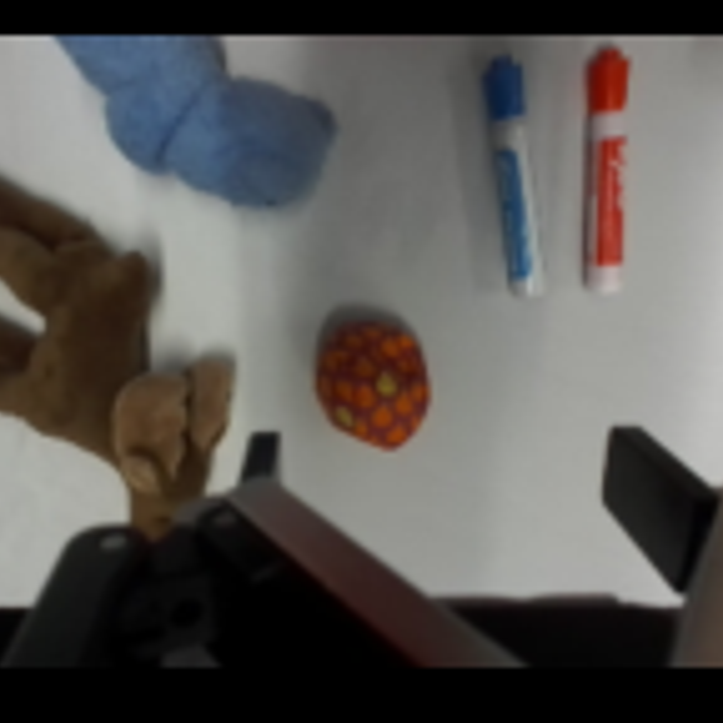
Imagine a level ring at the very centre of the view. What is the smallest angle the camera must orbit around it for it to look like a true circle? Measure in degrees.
19°.
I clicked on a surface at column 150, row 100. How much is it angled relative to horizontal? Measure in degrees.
10°.
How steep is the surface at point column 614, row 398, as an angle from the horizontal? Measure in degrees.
0°.
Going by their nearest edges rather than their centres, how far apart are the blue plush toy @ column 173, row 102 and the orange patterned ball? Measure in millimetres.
74 mm.
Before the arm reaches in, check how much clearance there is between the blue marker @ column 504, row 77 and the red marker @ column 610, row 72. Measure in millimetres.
25 mm.
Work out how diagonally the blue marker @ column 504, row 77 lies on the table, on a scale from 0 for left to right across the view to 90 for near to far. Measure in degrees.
79°.
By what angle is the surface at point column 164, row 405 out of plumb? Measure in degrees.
59°.
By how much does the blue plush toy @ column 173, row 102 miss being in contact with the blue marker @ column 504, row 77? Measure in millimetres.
78 mm.
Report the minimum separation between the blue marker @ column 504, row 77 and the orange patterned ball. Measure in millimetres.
60 mm.
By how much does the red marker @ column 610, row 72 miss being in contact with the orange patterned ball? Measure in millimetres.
97 mm.
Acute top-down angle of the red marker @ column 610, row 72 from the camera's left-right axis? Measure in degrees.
84°.
